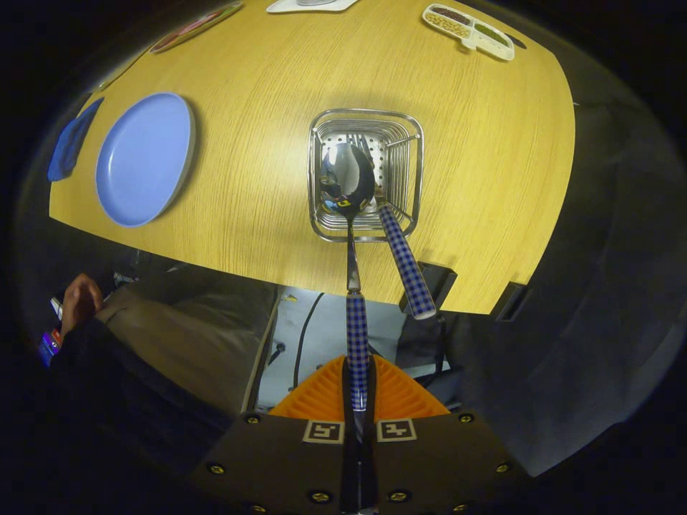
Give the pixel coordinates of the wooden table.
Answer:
[270, 86]

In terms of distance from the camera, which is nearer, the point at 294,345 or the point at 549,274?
the point at 549,274

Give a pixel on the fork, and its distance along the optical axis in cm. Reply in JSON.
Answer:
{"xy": [402, 257], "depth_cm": 14.2}

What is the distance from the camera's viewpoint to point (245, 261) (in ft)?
0.91

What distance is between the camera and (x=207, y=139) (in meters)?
0.21

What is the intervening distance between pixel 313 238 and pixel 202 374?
25.9 cm

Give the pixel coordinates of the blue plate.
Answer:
(144, 158)

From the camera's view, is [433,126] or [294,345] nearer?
[433,126]

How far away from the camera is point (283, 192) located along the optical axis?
0.800ft

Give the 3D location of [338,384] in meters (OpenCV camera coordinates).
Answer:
(-0.003, 0.071, 0.099)

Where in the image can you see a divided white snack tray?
[469, 30]

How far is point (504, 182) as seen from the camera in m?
0.23

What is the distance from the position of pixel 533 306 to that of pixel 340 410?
382mm

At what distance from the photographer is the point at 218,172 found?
0.23m

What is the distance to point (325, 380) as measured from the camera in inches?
4.02

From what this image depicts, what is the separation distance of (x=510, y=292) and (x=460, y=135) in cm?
26.9

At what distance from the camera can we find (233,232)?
0.26 m

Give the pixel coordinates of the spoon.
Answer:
(350, 214)

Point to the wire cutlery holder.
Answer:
(396, 172)

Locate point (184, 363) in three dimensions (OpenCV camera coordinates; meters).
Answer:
(-0.220, 0.159, 0.231)

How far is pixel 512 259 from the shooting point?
278 millimetres

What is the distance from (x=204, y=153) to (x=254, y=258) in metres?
0.17

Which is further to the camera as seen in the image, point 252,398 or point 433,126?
point 252,398
